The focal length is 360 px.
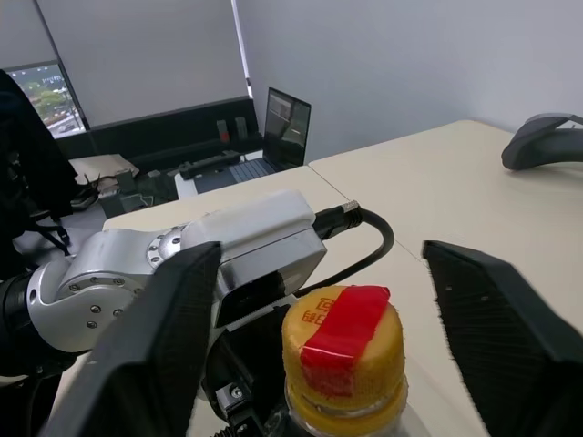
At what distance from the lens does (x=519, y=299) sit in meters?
0.068

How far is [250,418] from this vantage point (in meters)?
0.135

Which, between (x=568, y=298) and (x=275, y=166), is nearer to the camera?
(x=568, y=298)

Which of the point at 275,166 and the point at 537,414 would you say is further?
the point at 275,166

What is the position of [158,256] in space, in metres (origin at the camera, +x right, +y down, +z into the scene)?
(-0.073, 0.022, 0.208)

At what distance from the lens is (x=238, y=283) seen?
0.117m

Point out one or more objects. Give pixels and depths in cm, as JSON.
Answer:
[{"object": "cap", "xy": [342, 350], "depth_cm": 8.0}]

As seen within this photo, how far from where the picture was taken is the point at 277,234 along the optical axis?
4.90 inches

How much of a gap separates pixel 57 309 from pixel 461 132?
739mm

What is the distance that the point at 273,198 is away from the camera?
0.129 metres

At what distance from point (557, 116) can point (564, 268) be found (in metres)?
0.221

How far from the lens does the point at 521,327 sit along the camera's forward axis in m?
0.064

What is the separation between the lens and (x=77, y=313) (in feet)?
0.634

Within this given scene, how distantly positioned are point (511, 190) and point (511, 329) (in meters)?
0.525

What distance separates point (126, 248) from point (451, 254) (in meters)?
0.178

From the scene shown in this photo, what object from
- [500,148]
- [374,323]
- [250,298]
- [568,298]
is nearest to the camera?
[374,323]

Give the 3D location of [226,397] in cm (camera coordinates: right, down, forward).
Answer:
(-2.3, 7.0, 13.9)

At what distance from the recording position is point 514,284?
7.1cm
